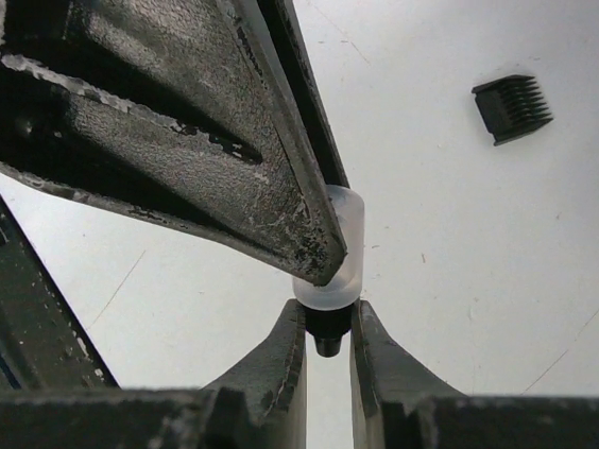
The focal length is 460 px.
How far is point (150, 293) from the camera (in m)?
0.354
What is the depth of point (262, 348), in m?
0.100
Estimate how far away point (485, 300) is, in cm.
33.8
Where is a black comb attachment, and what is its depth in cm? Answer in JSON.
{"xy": [512, 108], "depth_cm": 35.2}
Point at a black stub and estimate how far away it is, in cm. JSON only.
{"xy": [329, 331], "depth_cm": 13.3}
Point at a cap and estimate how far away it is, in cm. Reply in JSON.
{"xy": [354, 244], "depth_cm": 12.5}
